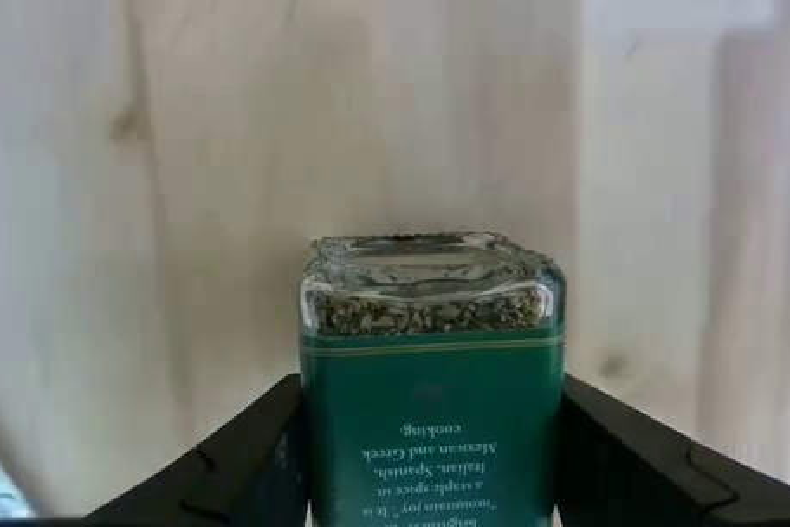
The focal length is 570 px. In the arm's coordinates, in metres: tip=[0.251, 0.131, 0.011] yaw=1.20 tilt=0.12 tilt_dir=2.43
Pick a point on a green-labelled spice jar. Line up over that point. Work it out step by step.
Green-labelled spice jar: pixel (430, 416)
Where the gripper would land: (438, 403)
Offset right in the image ≈ -0.004 m
Offset up in the image ≈ 0.008 m, after correcting for the viewing angle (in raw pixels, the point is below the landing spot)
Image right, in the arm's axes = (cos(yaw), sin(yaw)) = (cos(1.20), sin(1.20)) = (0.362, 0.932)
Image up, in the arm's axes = (-sin(yaw), cos(yaw)) = (-0.932, 0.362)
Move = offset right · image right + offset up · image up = -0.004 · (0.362, 0.932) + 0.008 · (-0.932, 0.362) = (-0.009, -0.001) m
New position = tip + move = (0.251, 0.131) + (-0.009, -0.001) = (0.242, 0.130) m
Length of the move = √((-0.009)² + (-0.001)²) = 0.009 m
Lined up before moving (within 0.02 m)? 0.009 < 0.02, so yes
